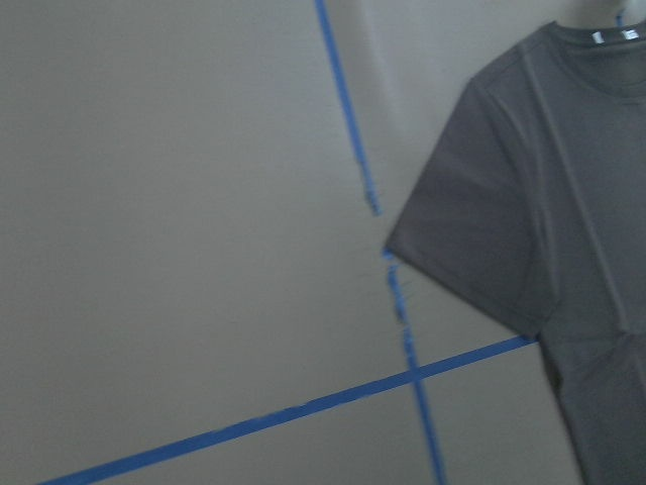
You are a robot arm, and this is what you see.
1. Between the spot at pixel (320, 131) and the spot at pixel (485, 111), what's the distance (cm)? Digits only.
18.9
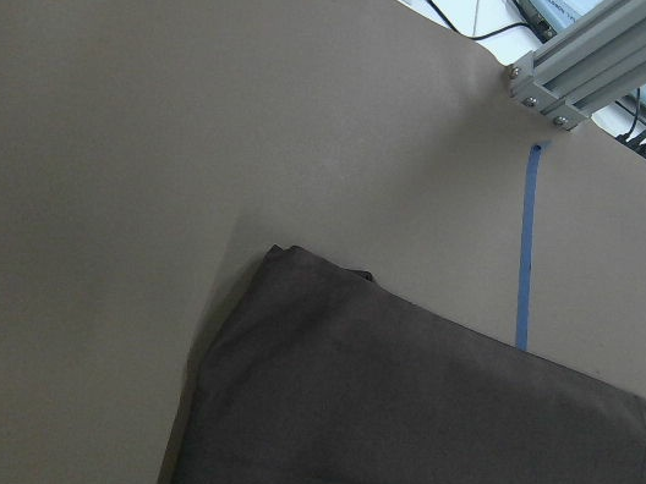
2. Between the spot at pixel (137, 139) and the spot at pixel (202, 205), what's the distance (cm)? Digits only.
4.6
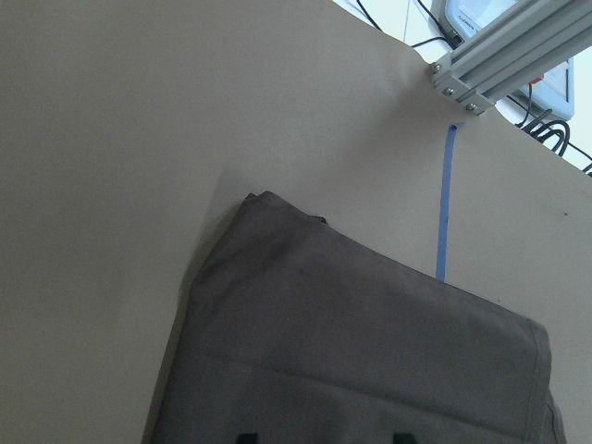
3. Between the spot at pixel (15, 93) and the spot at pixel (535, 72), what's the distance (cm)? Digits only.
40.5
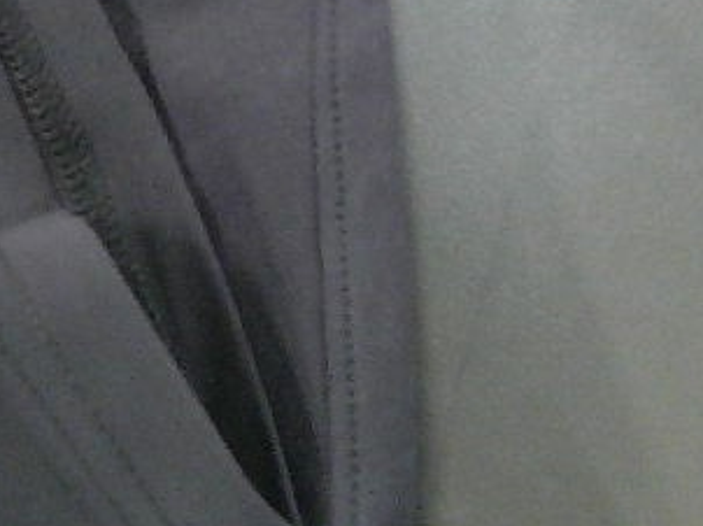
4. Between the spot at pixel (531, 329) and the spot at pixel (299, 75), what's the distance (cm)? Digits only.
5.8
